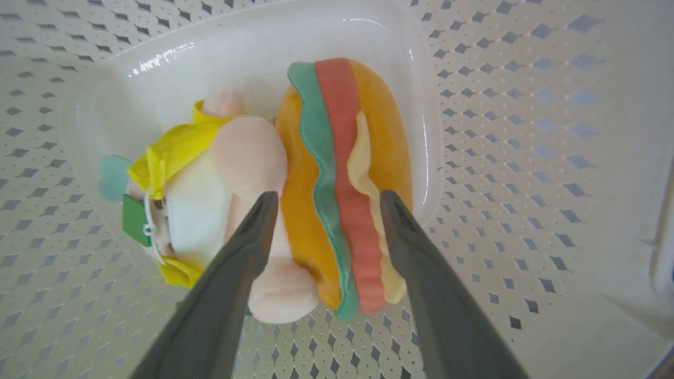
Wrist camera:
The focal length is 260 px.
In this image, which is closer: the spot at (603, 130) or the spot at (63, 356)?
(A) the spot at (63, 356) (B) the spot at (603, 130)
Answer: (B) the spot at (603, 130)
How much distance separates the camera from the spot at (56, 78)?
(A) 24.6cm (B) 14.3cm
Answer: (B) 14.3cm
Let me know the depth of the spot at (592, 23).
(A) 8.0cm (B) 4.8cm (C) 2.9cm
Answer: (A) 8.0cm
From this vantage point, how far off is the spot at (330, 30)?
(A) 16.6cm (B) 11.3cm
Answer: (A) 16.6cm
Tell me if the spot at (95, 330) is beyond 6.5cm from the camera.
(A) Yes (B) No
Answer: (A) Yes
